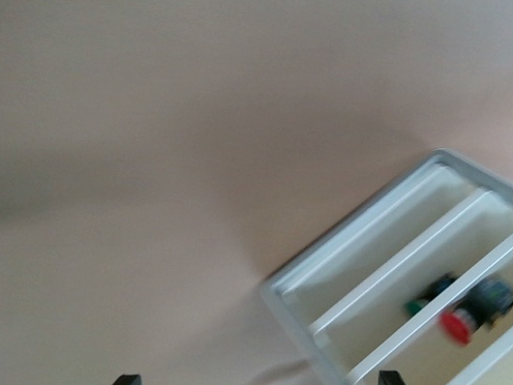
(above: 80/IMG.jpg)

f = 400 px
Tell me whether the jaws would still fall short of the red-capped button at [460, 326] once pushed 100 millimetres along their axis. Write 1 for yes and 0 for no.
1

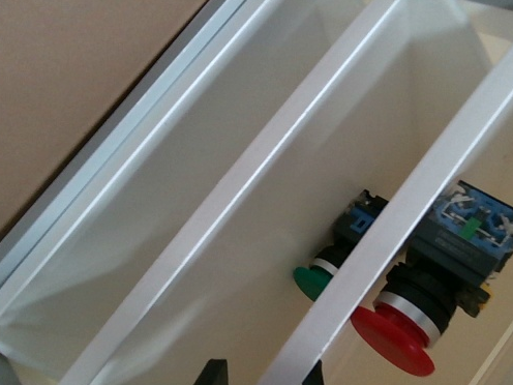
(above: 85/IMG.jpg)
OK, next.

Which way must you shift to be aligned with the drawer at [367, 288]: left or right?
right

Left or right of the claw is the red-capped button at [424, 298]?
right

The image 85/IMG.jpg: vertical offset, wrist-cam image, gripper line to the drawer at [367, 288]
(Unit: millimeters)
44 up

